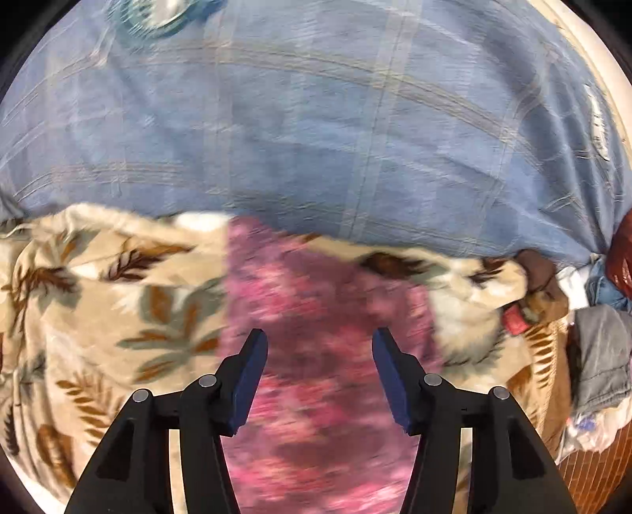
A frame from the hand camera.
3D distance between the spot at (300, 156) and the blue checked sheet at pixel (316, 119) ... 1.6 inches
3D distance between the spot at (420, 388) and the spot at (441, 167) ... 8.8 inches
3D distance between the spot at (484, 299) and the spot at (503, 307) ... 2.2 inches
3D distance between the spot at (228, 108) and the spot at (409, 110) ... 6.3 inches
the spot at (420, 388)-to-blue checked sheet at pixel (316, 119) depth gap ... 4.3 inches
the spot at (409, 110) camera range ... 6.8 inches
